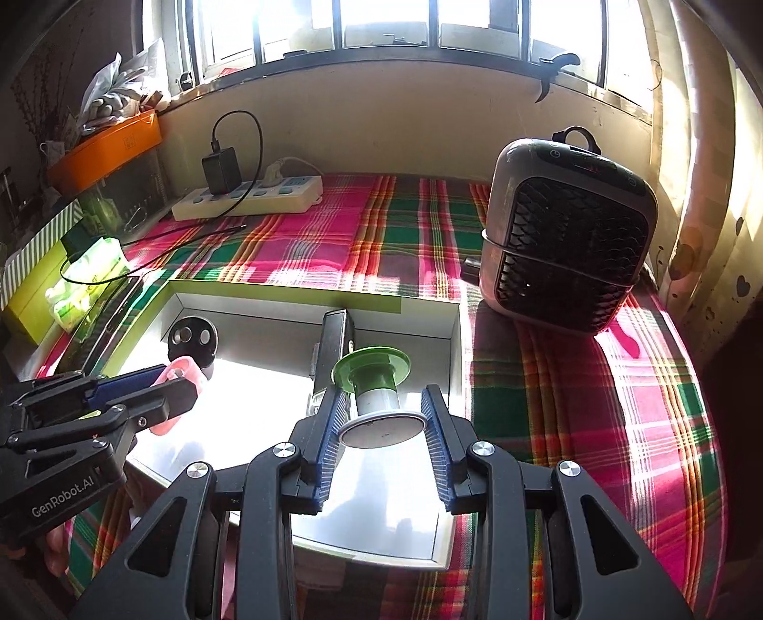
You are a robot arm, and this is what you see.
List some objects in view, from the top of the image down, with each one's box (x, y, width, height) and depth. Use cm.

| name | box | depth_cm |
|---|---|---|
| black portable heater | [480, 127, 177, 208] | 14.4 |
| black power adapter | [201, 140, 41, 55] | 34.6 |
| white power strip | [172, 176, 151, 45] | 33.4 |
| white shallow box | [106, 280, 358, 289] | 12.8 |
| black round object | [167, 316, 51, 63] | 18.5 |

